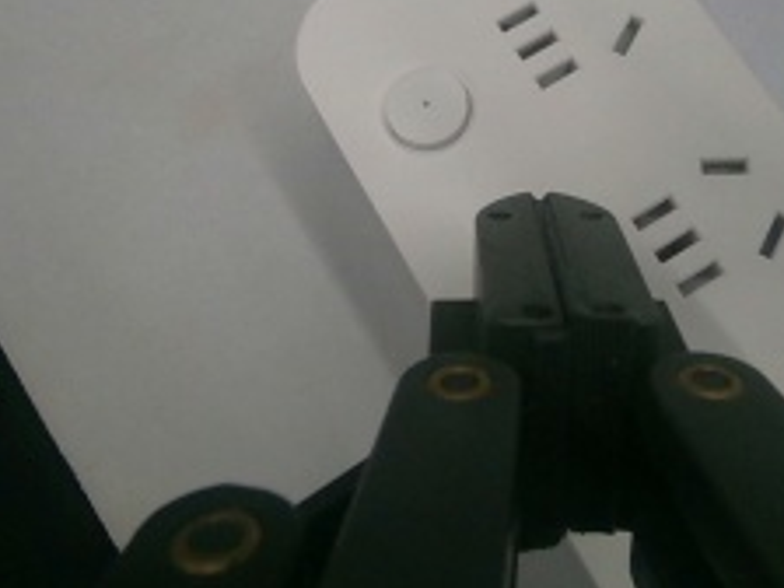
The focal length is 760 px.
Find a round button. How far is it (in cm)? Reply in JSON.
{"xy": [425, 106], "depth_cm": 13.0}
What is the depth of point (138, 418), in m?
0.151
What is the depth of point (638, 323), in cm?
7.7
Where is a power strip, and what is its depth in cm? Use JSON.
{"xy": [523, 64], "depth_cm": 13.2}
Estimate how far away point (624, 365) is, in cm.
7.7
